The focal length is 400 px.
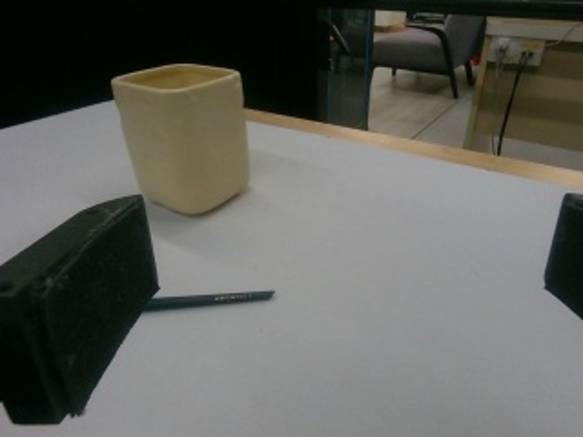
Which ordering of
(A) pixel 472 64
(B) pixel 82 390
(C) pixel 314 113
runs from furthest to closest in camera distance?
(A) pixel 472 64 → (C) pixel 314 113 → (B) pixel 82 390

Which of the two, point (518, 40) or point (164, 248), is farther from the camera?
point (518, 40)

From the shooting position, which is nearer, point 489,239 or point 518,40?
point 489,239

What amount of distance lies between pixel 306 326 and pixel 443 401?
0.282ft

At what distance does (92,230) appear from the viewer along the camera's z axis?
74 millimetres

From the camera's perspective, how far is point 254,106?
5.441 feet

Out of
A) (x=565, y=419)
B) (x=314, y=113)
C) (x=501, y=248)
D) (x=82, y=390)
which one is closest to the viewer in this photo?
(x=82, y=390)

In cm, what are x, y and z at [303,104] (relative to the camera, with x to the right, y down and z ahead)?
(5.5, -48.9, 170.3)

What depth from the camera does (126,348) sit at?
0.772 ft

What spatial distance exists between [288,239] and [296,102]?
57.79 inches

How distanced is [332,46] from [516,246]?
63.77 inches

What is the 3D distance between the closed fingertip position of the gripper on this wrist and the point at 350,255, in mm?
189

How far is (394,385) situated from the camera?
20.1 cm

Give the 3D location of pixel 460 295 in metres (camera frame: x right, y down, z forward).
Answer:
(0.111, 0.051, 0.252)

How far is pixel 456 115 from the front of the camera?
2873 millimetres

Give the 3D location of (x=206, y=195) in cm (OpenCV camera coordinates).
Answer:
(-7.2, -2.0, 34.7)

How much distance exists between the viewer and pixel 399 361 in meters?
0.21

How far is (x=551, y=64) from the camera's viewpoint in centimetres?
129.4

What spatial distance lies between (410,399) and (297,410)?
0.06 m

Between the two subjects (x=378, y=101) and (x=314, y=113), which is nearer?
(x=314, y=113)

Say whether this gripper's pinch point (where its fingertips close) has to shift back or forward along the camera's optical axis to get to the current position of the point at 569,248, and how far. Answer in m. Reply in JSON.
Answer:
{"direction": "back", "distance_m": 0.031}

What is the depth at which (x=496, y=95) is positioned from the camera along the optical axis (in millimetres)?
1443

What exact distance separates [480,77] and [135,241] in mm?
1656

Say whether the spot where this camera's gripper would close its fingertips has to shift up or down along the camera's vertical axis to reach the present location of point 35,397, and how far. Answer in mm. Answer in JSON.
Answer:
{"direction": "down", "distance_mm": 20}

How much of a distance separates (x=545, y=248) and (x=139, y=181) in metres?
0.34

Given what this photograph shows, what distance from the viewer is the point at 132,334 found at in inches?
9.61

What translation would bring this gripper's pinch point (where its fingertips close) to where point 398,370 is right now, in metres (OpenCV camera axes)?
(0.040, 0.075, 0.096)
